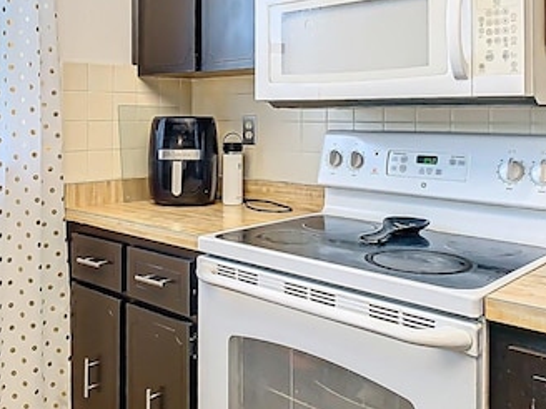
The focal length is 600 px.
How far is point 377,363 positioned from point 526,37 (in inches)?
30.7

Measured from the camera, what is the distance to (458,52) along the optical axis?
1425 mm

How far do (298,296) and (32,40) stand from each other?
48.8 inches

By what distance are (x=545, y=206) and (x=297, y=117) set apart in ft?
2.98

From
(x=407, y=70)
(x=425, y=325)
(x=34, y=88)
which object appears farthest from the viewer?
(x=34, y=88)

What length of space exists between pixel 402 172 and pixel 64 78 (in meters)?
1.24

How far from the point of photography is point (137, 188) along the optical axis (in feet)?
8.00

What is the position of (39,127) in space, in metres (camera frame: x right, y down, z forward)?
(-0.79, -0.26, 1.96)

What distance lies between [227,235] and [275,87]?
473 mm

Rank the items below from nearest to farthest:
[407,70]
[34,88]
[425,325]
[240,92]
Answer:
[425,325] → [407,70] → [34,88] → [240,92]

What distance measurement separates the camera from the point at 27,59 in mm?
1908

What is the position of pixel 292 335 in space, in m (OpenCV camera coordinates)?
(0.04, 0.31, 1.49)

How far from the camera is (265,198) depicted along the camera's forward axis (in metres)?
2.36

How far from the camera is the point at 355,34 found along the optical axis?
1.63 meters

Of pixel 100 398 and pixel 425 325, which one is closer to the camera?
pixel 425 325

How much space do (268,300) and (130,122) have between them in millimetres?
1196

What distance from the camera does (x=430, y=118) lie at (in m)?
1.92

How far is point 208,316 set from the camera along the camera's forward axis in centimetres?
167

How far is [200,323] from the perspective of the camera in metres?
1.70

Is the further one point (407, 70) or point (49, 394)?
point (49, 394)

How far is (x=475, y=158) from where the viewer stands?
1755 mm

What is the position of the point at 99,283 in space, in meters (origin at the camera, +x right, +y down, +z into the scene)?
(-0.58, 0.26, 2.00)
